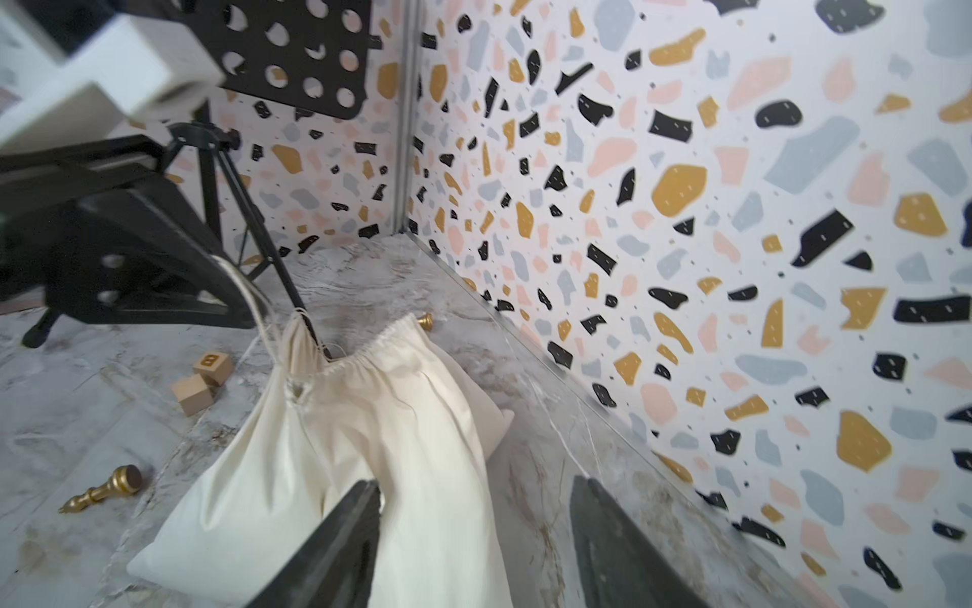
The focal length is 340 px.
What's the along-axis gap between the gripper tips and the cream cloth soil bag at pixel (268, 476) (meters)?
0.136 meters or so.

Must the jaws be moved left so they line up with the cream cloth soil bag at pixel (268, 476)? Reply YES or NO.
YES

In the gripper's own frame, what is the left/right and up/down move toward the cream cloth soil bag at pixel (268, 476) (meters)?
Shift 0.183 meters left and 0.168 meters down.

